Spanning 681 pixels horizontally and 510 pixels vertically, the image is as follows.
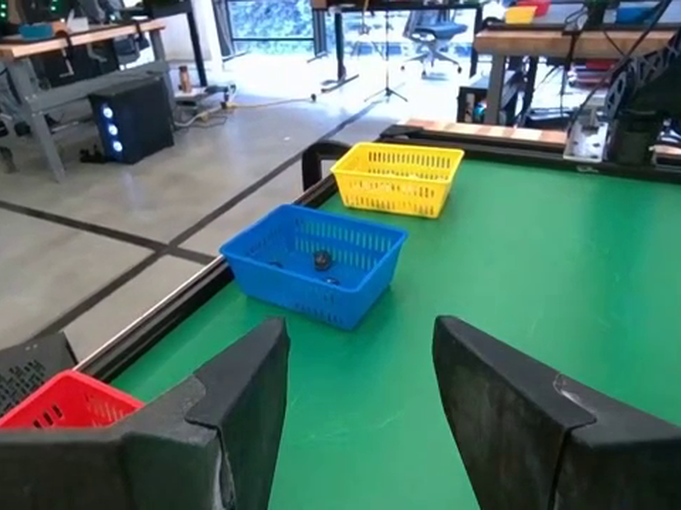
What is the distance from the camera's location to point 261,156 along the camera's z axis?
290.0 centimetres

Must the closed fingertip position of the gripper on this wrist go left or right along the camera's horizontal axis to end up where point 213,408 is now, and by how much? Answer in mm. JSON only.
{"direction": "left", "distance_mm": 22}

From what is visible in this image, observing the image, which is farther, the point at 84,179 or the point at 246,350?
the point at 84,179

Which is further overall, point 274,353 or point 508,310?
point 508,310

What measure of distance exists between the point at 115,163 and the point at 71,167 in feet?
1.021

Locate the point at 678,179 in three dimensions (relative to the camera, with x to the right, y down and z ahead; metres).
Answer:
(0.438, -0.098, 0.612)

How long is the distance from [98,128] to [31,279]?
1415mm

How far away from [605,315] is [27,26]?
3.313 metres

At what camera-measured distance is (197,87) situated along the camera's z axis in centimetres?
425.6

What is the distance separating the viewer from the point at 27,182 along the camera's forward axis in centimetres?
284.7

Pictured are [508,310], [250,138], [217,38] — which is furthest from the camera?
[217,38]

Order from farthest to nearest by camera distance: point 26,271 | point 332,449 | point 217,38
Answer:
1. point 217,38
2. point 26,271
3. point 332,449

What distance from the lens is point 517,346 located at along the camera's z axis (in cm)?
40.4

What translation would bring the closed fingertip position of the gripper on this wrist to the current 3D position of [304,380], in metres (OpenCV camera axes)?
(-0.036, 0.086, 0.276)

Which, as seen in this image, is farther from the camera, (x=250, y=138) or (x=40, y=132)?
(x=250, y=138)

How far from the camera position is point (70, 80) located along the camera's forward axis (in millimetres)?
2921

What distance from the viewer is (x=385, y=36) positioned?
4.330 meters

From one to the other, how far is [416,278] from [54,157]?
2.992 m

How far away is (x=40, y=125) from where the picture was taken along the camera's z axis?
8.695ft

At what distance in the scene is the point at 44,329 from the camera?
5.324ft

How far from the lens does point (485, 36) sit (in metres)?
1.774

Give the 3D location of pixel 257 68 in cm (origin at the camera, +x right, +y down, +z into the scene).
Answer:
(-89.2, -199.0, 486.8)

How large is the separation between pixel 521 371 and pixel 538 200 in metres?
0.592

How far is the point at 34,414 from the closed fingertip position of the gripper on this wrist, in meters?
0.283

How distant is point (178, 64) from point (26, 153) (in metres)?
1.659

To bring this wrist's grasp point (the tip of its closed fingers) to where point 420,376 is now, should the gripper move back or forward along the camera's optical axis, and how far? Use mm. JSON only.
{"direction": "forward", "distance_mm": 273}

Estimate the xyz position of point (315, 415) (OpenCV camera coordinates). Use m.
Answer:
(-0.020, 0.126, 0.356)
